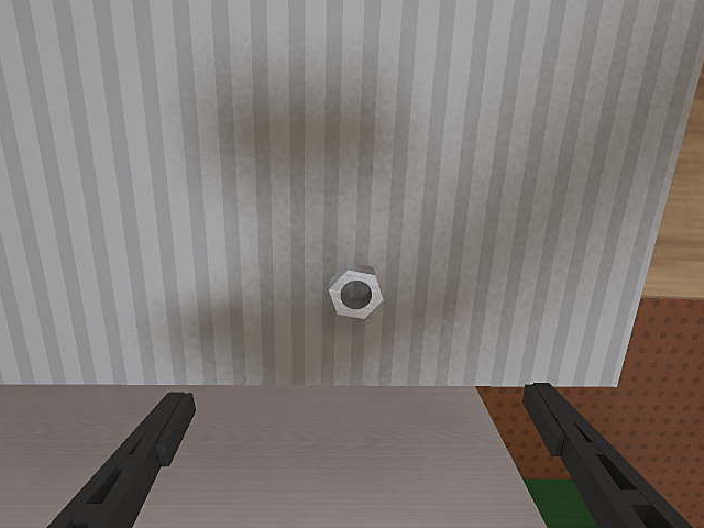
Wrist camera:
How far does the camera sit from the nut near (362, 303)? 18 centimetres
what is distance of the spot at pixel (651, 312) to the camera 120 centimetres
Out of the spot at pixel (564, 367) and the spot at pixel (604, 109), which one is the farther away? The spot at pixel (564, 367)
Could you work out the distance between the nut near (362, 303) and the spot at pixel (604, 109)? 12 centimetres
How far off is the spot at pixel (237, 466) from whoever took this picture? 45 centimetres
